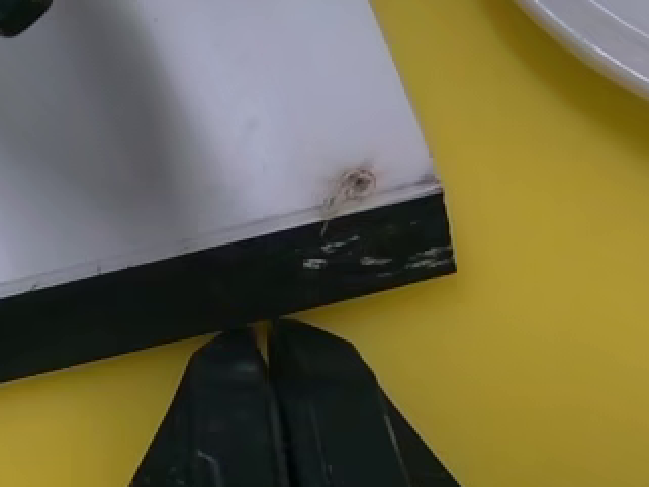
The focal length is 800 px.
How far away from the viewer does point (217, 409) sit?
0.073m

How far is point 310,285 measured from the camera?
0.329 feet

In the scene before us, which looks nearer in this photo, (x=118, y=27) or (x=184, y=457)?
(x=184, y=457)

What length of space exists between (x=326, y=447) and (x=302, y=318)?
0.118 feet

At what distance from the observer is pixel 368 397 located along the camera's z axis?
78 mm

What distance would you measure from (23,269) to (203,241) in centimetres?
2.3

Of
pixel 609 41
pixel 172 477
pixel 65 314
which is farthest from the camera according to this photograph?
pixel 609 41

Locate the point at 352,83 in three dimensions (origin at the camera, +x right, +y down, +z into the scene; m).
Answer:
(0.004, -0.022, 0.108)

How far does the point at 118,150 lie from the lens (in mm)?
102

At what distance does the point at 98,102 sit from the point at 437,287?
0.173ft

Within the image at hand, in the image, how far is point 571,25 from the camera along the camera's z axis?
0.119m

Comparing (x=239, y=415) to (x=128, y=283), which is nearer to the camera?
(x=239, y=415)

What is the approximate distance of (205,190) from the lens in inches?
3.90

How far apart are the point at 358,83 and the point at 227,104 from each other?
1.8 cm

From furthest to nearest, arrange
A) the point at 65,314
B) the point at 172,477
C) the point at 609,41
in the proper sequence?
the point at 609,41 > the point at 65,314 > the point at 172,477

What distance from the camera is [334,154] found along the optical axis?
0.102m

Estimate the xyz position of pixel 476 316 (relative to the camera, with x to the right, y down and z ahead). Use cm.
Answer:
(2.0, 1.0, 10.8)

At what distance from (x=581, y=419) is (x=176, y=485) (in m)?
0.059

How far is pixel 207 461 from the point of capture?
6.7cm

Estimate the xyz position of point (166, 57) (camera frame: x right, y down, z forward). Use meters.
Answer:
(-0.022, -0.026, 0.108)

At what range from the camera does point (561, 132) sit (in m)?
0.126

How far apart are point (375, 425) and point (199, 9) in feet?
0.223
